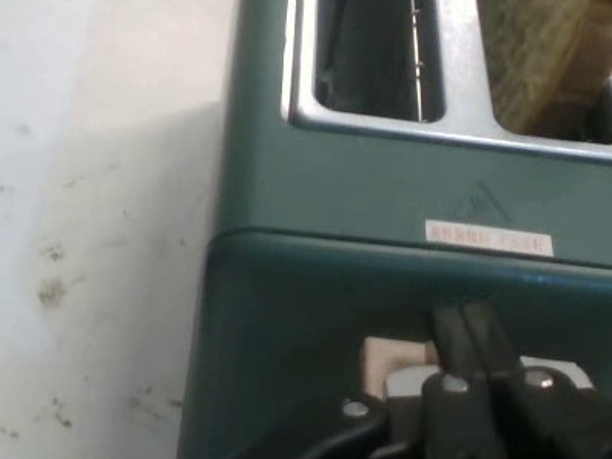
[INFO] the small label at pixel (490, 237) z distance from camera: 8.8 in
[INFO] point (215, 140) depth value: 17.7 in
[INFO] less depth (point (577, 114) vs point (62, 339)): Point (577, 114)
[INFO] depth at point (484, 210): 9.0 in
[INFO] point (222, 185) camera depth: 9.0 in
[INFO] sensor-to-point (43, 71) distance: 18.2 in
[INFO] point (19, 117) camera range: 17.3 in
